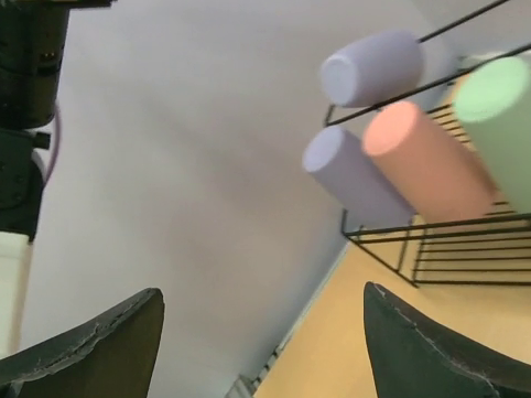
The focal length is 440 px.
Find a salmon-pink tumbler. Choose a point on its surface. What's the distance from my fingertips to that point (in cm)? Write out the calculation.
Where the fingertips would meet: at (262, 295), depth ≈ 14.9 cm
Salmon-pink tumbler: at (441, 178), depth ≈ 39.8 cm
Ahead = object depth - fingertip depth = 39.8 - 14.9 = 24.9 cm
Right of the fingertips ≈ 15.5 cm
Down from the fingertips ≈ -7.5 cm
Total distance = √(ahead² + right² + down²) = √(24.9² + 15.5² + (-7.5)²) = 30.3 cm
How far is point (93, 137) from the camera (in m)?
0.595
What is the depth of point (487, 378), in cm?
7.1
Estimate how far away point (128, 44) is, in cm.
57.6
